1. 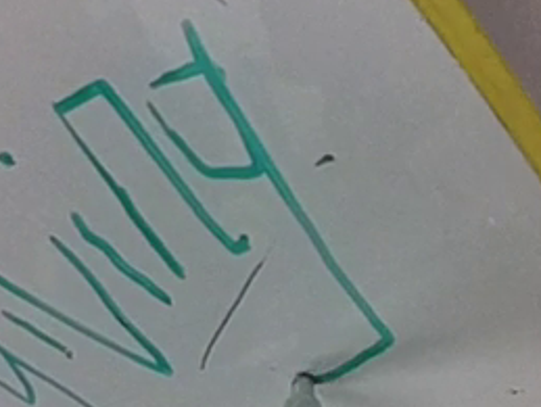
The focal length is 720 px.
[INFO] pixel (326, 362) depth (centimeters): 14.7
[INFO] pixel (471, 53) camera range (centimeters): 10.6
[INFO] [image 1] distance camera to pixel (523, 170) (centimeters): 11.5
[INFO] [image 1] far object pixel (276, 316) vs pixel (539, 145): pixel (276, 316)
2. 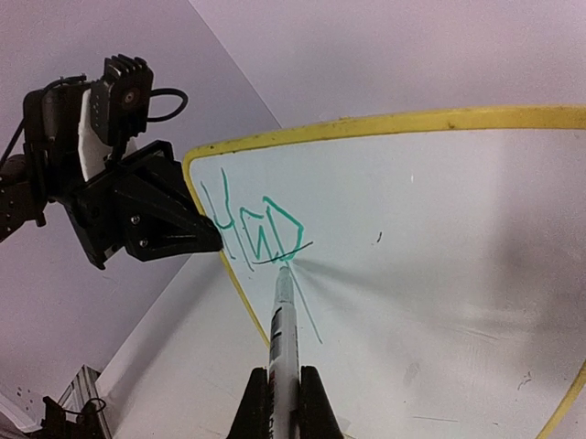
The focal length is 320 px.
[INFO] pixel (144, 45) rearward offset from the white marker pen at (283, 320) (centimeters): 40.8
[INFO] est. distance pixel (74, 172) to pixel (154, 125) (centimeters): 39.7
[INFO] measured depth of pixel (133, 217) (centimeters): 20.1
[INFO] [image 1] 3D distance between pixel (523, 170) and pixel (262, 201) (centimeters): 4.6
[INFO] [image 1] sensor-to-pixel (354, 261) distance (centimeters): 13.2
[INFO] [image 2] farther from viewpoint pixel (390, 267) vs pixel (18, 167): pixel (18, 167)
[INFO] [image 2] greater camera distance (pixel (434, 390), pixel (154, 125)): pixel (154, 125)
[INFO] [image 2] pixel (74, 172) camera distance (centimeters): 22.9
